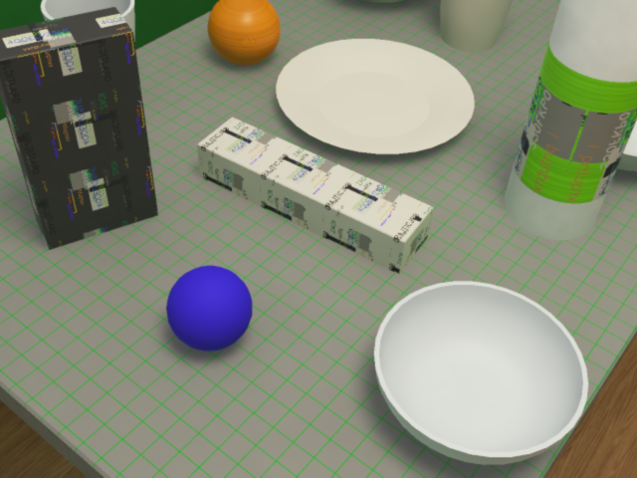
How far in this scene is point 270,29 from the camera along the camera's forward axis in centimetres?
74.3

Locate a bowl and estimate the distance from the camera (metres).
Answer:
(480, 372), 0.524 metres

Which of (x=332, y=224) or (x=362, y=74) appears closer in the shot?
(x=332, y=224)

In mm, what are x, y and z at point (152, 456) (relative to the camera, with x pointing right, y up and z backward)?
(-100, -132, -475)

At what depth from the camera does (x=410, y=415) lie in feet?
1.606

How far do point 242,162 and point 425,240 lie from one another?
15.7 cm

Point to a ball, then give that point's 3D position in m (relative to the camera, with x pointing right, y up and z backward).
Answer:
(209, 308), at (-0.069, -0.044, -0.494)

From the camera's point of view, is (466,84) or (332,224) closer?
(332,224)

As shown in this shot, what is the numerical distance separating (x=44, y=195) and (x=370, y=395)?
26.8cm

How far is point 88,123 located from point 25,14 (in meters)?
0.491

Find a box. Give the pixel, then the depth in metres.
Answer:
(316, 193), 0.596 metres

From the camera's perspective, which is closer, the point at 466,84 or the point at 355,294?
the point at 355,294

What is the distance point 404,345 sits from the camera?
0.521m

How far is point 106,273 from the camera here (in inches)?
22.72

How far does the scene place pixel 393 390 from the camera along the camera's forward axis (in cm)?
49.5

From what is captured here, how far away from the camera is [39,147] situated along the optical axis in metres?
0.528

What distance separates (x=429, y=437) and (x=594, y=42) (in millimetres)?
274

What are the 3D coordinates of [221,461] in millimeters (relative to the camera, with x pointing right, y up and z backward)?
(-59, -135, -474)

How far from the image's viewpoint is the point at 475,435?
1.606 feet

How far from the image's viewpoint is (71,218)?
581 millimetres
